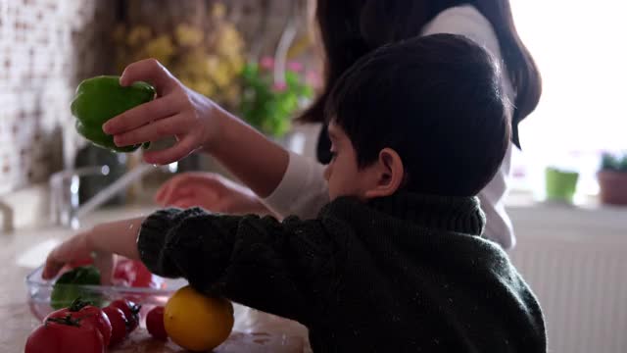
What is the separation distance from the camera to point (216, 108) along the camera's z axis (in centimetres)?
96

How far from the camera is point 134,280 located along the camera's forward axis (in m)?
1.14

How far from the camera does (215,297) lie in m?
0.91

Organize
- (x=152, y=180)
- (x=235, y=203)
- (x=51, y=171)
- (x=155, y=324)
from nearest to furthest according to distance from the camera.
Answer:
(x=155, y=324) < (x=235, y=203) < (x=51, y=171) < (x=152, y=180)

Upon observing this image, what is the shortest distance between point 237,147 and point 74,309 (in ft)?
0.93

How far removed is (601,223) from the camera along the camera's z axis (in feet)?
7.92

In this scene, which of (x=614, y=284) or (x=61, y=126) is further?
(x=614, y=284)

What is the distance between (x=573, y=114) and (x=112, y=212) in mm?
1522

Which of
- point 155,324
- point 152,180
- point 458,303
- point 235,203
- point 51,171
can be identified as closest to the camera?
point 458,303

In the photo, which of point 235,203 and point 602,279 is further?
point 602,279

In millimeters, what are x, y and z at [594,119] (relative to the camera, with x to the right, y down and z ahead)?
(912, -186, 2619)

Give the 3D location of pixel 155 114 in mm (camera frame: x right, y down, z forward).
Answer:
(-169, -67, 862)

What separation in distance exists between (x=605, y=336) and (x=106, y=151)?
1.50 m

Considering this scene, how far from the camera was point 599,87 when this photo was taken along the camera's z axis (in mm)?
2576

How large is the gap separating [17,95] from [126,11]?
73 centimetres

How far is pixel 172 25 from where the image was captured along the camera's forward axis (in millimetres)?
2266

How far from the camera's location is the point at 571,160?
8.85 feet

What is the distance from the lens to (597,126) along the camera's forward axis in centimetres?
263

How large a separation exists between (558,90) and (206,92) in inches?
45.7

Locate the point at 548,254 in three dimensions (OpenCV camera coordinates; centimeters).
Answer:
(68, 23, 234)

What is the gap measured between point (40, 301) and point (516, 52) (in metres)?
0.72

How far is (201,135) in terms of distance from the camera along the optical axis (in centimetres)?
92

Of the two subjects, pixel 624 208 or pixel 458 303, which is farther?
pixel 624 208
